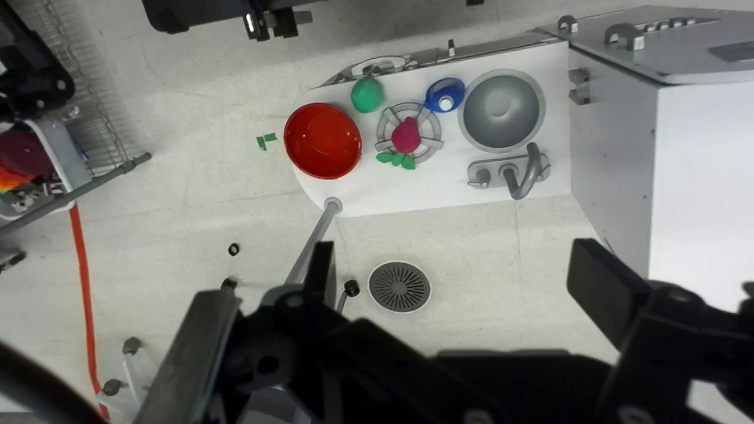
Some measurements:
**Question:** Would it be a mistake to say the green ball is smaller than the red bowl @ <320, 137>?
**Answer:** No

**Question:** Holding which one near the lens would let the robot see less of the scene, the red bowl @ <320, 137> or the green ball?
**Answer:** The red bowl

